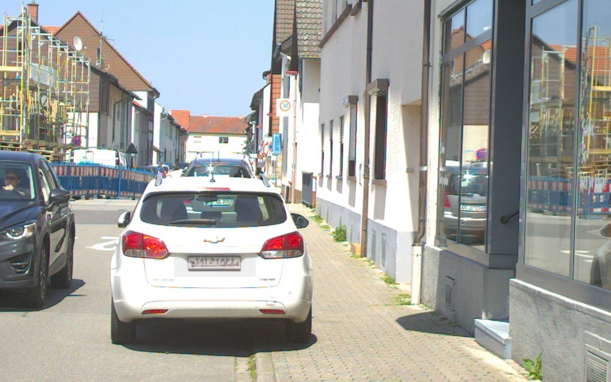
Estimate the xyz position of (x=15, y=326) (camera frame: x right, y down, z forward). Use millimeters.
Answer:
(-2744, 1271, 15566)

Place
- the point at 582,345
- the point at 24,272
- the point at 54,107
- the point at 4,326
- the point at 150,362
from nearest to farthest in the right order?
the point at 582,345 → the point at 150,362 → the point at 4,326 → the point at 24,272 → the point at 54,107

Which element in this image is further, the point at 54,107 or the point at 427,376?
the point at 54,107

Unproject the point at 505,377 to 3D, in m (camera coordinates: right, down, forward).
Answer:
(1.47, 1.36, 12.04)

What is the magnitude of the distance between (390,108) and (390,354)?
1243 cm

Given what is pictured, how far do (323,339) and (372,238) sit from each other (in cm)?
1458

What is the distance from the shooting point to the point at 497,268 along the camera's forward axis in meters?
14.5

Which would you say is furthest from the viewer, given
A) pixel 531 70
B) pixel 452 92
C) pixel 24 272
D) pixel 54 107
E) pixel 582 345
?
pixel 54 107

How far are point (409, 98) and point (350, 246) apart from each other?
7.37m

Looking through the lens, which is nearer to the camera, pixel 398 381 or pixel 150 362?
pixel 398 381

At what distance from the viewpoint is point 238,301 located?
45.0 ft

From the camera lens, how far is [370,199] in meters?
29.7

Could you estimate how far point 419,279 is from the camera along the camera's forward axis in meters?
22.5

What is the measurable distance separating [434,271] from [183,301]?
5.78m

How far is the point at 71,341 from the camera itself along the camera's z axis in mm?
14542

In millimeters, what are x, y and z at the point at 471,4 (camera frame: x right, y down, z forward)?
(1726, -1926, 17073)

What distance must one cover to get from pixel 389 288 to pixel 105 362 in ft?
28.6

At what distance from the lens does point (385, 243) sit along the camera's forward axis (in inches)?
1040

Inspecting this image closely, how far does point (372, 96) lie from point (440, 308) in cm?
1169

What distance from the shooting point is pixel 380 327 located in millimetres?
16247

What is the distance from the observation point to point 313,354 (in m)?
13.9

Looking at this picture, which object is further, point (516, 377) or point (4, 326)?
point (4, 326)

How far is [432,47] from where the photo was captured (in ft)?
67.1
